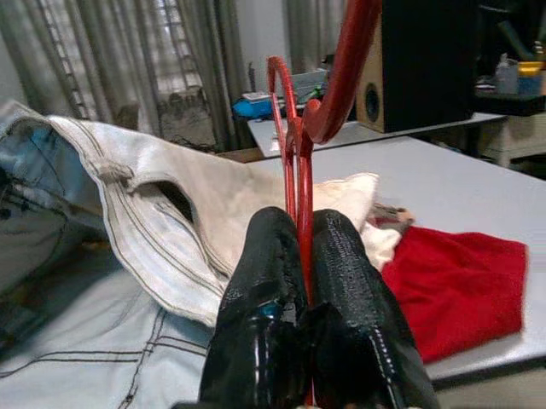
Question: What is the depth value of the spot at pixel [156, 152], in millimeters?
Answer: 323 millimeters

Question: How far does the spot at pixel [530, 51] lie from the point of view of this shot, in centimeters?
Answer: 101.0 centimeters

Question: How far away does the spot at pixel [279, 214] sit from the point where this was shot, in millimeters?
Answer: 82 millimeters

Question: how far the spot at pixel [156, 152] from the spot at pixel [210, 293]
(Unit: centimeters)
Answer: 14.7 centimeters

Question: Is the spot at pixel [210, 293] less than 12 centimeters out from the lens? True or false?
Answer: False

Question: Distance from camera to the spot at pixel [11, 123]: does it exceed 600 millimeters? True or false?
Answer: False

